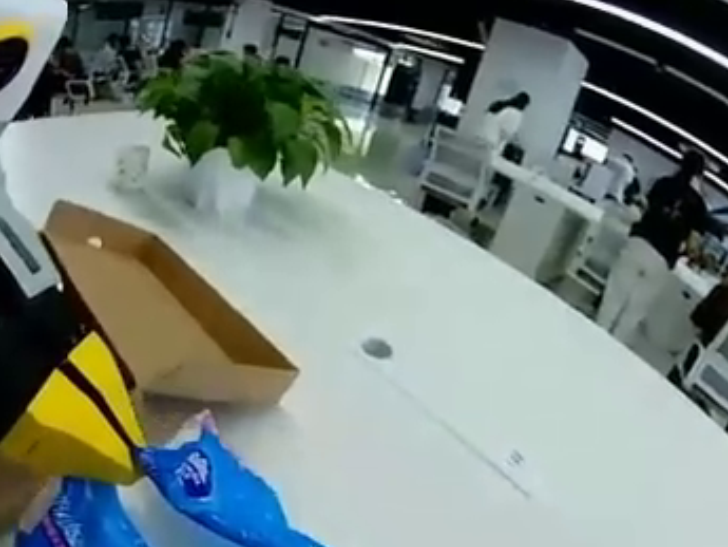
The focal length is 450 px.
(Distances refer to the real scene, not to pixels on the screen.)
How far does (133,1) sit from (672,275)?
662.3 cm

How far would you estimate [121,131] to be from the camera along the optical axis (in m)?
1.25

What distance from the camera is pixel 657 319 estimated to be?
7.842ft

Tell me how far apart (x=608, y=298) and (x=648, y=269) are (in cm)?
34.6

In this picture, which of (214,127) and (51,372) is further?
(214,127)

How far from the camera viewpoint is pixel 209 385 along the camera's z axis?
0.30 meters

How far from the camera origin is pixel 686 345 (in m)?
2.28

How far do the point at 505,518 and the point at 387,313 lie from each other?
337 millimetres

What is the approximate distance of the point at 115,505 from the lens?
0.358ft

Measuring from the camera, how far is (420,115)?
601.2 cm

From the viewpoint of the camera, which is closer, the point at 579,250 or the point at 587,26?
the point at 579,250

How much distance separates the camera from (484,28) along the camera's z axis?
517.0 cm

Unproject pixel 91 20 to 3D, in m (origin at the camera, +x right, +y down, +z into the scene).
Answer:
(-3.425, -3.645, 4.487)

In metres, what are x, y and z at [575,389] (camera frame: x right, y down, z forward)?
(0.326, 0.163, 0.614)

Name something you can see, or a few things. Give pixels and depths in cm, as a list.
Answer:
- blue packet (243, 507): 11.9 cm
- potted plant (243, 115): 67.9 cm
- box (157, 303): 43.1 cm

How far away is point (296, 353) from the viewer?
0.49m

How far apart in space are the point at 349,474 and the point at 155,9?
6.64 m

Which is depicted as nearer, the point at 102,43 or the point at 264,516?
the point at 264,516
